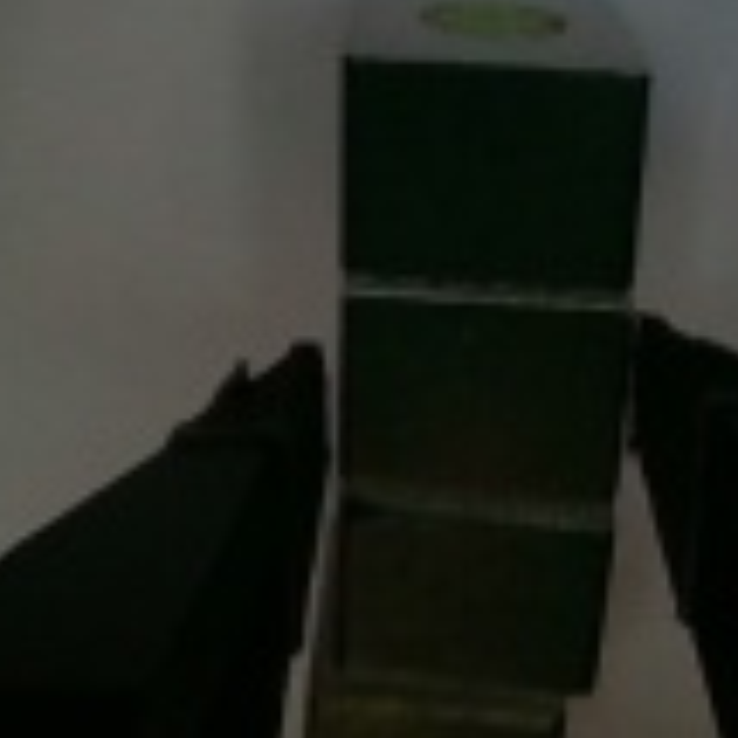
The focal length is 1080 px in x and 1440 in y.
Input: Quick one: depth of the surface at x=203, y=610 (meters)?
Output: 0.089m
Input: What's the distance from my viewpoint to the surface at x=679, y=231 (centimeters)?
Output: 18.4cm
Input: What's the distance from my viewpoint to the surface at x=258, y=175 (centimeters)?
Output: 19.0cm
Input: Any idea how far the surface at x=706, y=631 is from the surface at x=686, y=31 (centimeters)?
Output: 8.3cm
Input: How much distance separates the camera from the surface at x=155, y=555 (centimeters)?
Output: 9.3cm
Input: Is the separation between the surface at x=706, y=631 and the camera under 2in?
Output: nope
